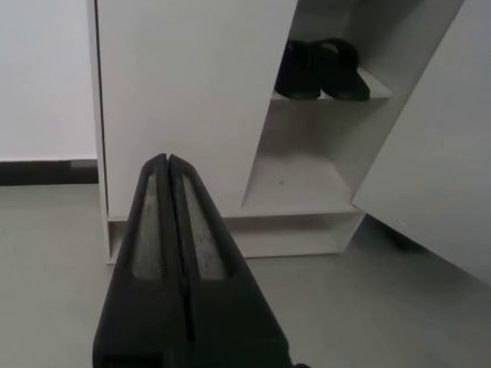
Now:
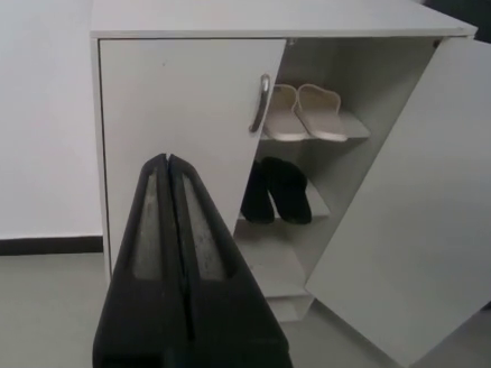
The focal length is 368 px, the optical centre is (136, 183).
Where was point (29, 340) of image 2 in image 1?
[5, 276]
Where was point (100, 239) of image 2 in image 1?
[94, 167]
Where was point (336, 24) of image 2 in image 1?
out of view
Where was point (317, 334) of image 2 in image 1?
[366, 269]
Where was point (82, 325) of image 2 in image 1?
[72, 260]
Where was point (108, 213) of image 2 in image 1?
[99, 44]
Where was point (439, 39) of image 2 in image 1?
out of view
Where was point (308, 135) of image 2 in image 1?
out of view
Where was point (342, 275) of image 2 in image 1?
[410, 170]
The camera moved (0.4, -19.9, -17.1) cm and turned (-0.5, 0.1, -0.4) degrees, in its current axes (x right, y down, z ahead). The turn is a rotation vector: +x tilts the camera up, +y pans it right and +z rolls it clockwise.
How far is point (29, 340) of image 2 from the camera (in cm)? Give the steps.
Match in image 1: (5, 276)
Lens distortion: small
Corrected for the turn = (5, 276) rotated by (0.5, -0.1, 0.4) degrees = (4, 272)
Disparity in y = 272 - 340 = -68 px
Pixels from centre = 272 - 183 = 89 px
Depth = (focal length * move down - pixels from centre * move ahead) / disparity = (368 * (-19.9) - 89 * (-17.1)) / (-68) = (-7323.2 - (-1521.9)) / (-68) = -5801.3 / (-68) = 85.3 cm
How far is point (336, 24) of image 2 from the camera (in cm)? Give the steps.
Match in image 1: out of view, so can't triangulate
Estimated depth: about 42.6 cm
